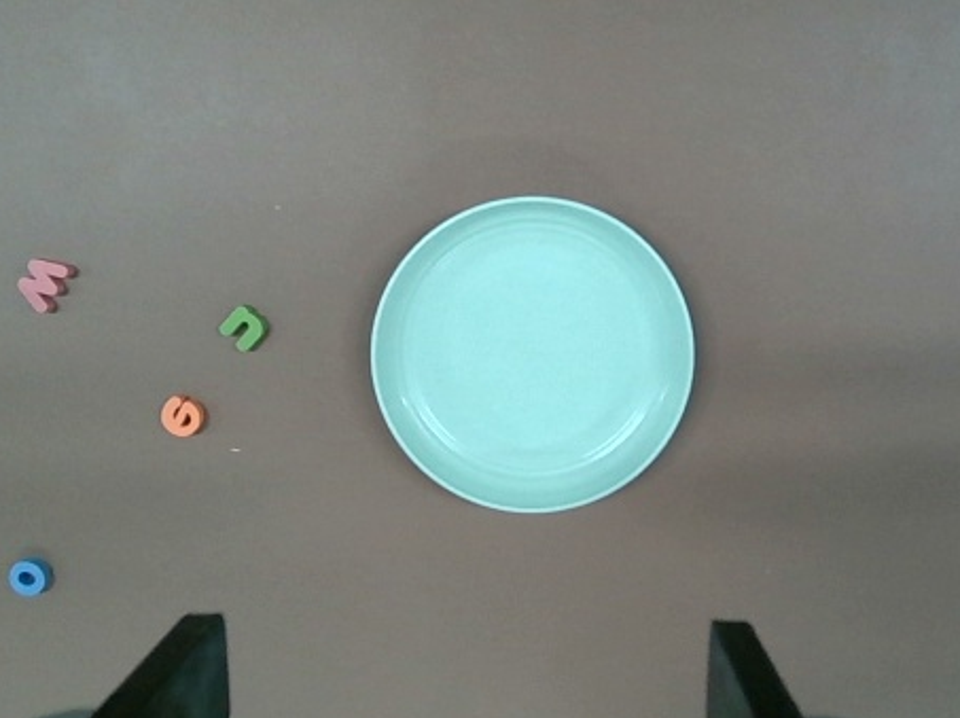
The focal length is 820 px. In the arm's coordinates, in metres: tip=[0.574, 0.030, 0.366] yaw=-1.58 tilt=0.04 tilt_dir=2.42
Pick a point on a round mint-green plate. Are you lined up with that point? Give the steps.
Round mint-green plate: pixel (530, 327)
Spot straight below the gripper: (522, 349)
Error right in the image ≈ 0.006 m
Error up in the image ≈ 0.015 m
Image right, in the arm's axes = (cos(yaw), sin(yaw)) = (cos(-1.58), sin(-1.58)) = (-0.009, -1.000)
Image up, in the arm's axes = (-sin(yaw), cos(yaw)) = (1.000, -0.009)
Move = error right · image right + error up · image up = 0.006 · (-0.009, -1.000) + 0.015 · (1.000, -0.009) = (0.015, -0.006) m
Target = tip + move = (0.574, 0.030) + (0.015, -0.006) = (0.589, 0.024) m
Length of the move = √(0.015² + (-0.006)²) = 0.016 m
Lined up (within 0.02 m)? 0.016 < 0.02, so yes
